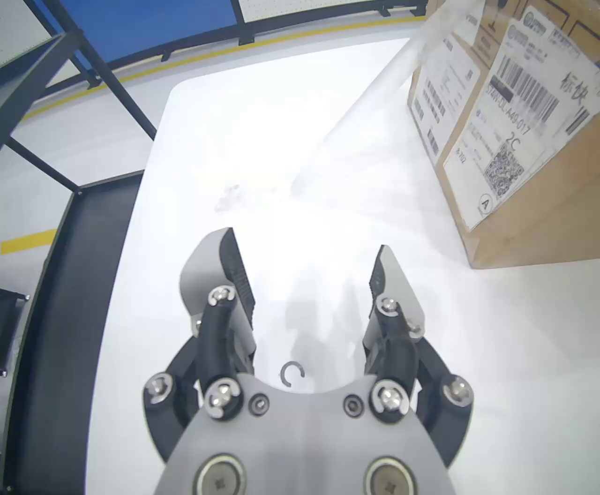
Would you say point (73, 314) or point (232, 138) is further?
point (73, 314)

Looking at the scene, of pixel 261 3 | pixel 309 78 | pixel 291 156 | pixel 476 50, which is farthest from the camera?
pixel 261 3

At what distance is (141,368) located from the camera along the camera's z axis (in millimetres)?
192

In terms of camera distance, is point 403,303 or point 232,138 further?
point 232,138

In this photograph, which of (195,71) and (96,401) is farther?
(195,71)

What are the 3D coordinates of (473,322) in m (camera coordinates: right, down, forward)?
(0.135, 0.061, 0.175)

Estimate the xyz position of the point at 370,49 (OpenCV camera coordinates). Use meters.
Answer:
(0.104, -0.327, 0.354)

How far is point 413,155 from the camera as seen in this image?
9.87 inches

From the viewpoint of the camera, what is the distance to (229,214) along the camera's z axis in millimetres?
251

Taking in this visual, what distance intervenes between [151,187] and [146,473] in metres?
0.294

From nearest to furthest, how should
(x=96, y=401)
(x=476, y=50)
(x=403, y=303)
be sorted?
(x=403, y=303)
(x=476, y=50)
(x=96, y=401)

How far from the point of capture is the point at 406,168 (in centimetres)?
24.5

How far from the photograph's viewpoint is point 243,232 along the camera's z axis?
9.40 inches

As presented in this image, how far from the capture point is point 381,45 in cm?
35.5

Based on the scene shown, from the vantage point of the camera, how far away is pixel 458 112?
0.178 m

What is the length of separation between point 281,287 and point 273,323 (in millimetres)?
33

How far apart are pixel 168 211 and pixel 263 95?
229mm

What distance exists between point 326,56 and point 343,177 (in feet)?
0.879

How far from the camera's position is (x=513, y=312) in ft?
0.565

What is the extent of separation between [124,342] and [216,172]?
21.0cm

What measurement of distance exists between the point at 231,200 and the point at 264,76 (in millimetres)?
250

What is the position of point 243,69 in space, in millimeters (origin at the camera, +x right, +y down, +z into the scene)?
(-111, -311, 377)

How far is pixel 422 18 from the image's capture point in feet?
5.597
